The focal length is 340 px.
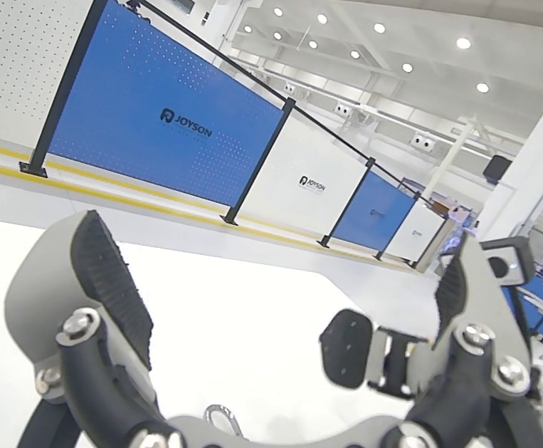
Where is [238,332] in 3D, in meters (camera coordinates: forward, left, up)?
(0.506, 0.049, -0.160)

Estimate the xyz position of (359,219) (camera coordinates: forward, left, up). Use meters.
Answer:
(4.270, -1.111, 0.054)

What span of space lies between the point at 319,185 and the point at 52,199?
238.8 cm

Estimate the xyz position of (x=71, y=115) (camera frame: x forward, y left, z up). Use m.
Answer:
(1.956, 1.128, 0.610)

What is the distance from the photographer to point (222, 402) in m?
0.369

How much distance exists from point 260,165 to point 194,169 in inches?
23.70

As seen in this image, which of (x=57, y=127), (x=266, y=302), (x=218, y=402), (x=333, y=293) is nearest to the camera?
(x=218, y=402)

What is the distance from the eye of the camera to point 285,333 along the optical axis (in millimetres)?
568

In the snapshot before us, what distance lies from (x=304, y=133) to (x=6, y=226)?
276.8 centimetres

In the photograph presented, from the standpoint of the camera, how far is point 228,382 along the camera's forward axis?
1.325ft

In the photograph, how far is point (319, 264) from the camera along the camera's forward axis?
321.0 cm

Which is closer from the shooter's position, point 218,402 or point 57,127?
point 218,402

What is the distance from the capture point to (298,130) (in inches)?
117.35

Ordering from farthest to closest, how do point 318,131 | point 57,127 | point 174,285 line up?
point 318,131
point 57,127
point 174,285

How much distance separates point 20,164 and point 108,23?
909 mm

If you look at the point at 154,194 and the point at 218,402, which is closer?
the point at 218,402

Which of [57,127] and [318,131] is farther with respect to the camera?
[318,131]

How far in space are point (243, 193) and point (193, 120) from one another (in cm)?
80.9

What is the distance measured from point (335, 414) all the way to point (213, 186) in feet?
8.068

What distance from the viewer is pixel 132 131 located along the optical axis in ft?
7.183

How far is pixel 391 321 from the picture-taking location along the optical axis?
287.0 centimetres

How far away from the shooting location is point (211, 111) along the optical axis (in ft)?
7.948

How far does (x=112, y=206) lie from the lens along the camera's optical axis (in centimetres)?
209.2
